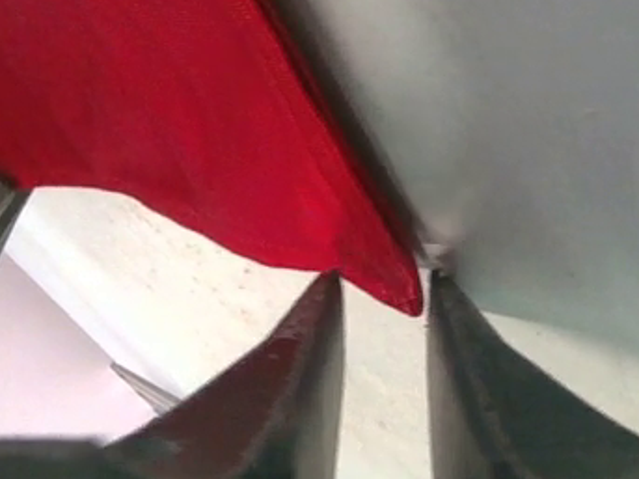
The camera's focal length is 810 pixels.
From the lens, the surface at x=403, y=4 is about 3.8 inches away.
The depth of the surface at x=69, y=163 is 9.9 inches.
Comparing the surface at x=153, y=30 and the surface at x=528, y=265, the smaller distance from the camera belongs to the surface at x=528, y=265.
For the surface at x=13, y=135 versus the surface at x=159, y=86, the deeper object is the surface at x=13, y=135.
